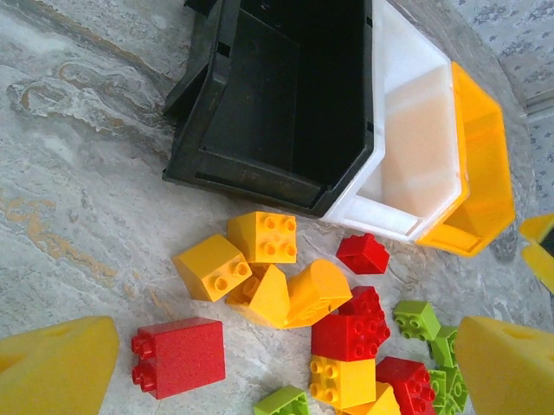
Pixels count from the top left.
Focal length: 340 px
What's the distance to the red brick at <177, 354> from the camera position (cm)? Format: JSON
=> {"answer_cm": 17.5}
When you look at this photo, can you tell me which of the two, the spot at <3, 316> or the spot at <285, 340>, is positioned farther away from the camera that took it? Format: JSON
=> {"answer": "spot at <285, 340>"}
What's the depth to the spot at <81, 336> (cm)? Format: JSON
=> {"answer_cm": 7.9}
